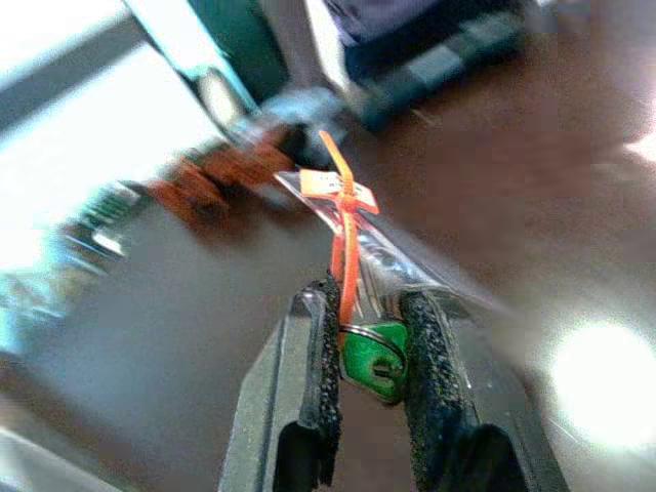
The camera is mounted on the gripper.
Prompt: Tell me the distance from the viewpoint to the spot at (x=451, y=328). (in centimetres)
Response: Roughly 8.1 cm

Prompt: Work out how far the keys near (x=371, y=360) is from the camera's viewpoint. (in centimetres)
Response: Roughly 9.5 cm

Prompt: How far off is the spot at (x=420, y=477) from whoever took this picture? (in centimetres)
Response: Roughly 7.8 cm

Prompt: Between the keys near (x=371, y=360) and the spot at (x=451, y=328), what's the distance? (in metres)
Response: Roughly 0.022 m

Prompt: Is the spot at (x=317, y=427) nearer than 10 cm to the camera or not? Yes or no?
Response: Yes

